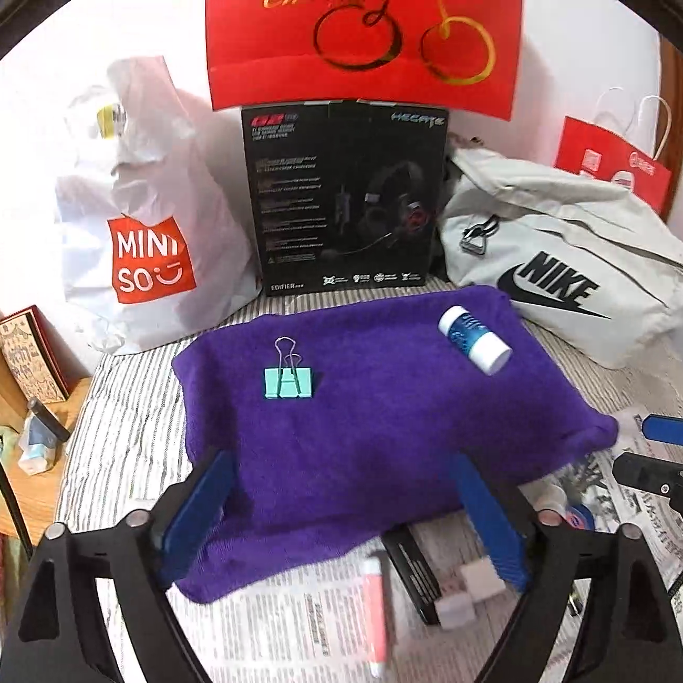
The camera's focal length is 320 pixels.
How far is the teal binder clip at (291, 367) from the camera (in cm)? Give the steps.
Actual size ≈ 3.7 cm
Edges: (268, 367), (309, 367)
Size in pixels = 309 - 268 = 41 px
Depth = focal length × actual size / size in pixels = 320 × 3.7 / 41 = 28.9 cm
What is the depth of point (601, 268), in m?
0.262
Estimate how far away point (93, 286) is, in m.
0.252
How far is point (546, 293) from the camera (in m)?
0.315
